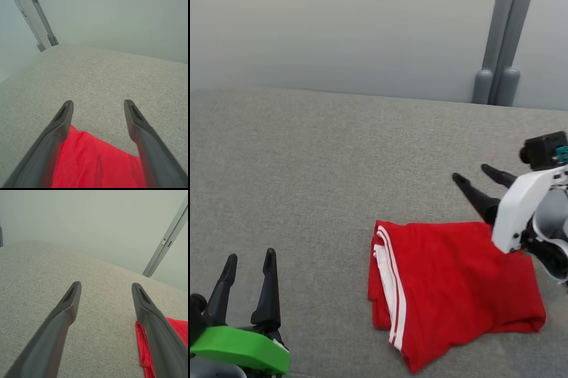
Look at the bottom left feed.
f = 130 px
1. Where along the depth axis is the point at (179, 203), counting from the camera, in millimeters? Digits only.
551
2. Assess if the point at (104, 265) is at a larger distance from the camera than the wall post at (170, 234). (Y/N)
N
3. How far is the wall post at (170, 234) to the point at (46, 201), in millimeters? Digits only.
647
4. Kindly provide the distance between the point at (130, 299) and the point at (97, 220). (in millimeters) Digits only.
466
